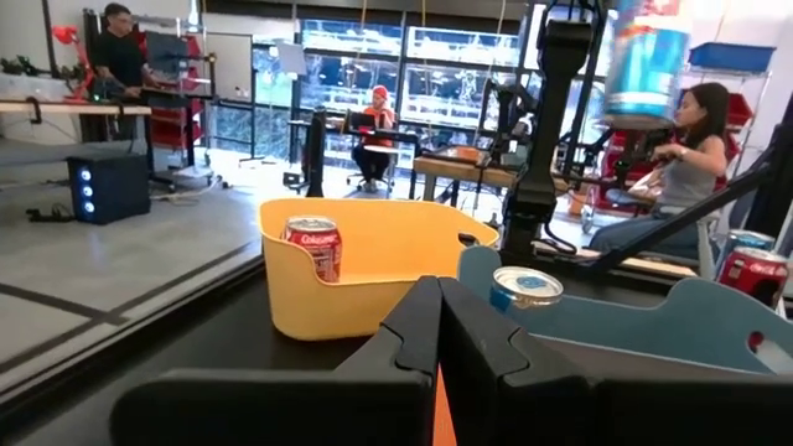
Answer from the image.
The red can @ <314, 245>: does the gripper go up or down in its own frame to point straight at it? Go down.
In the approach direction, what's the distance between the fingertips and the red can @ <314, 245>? 285 mm.
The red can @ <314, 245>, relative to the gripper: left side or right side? I'd say left.
